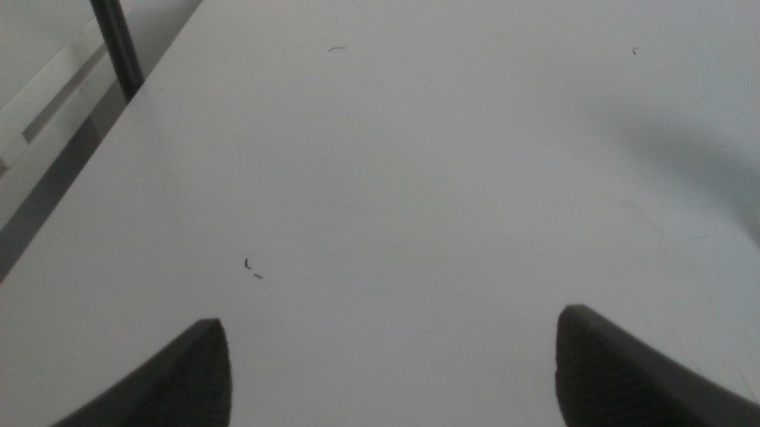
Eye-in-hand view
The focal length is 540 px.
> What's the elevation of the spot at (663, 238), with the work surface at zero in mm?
0 millimetres.
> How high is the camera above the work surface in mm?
220 millimetres.
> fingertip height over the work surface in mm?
116 millimetres.
